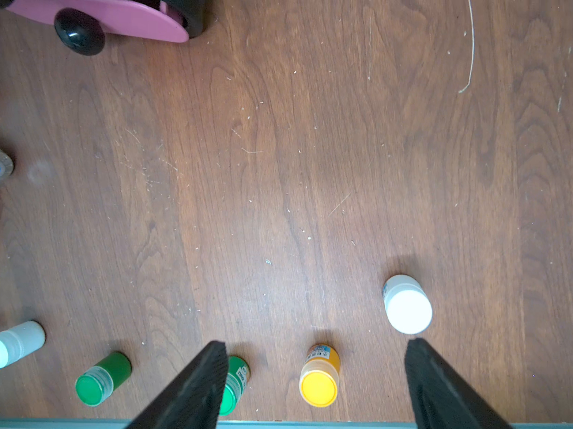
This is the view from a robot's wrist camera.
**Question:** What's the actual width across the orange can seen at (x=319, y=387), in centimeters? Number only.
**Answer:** 3.3

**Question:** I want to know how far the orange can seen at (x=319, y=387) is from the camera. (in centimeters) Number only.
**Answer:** 20.6

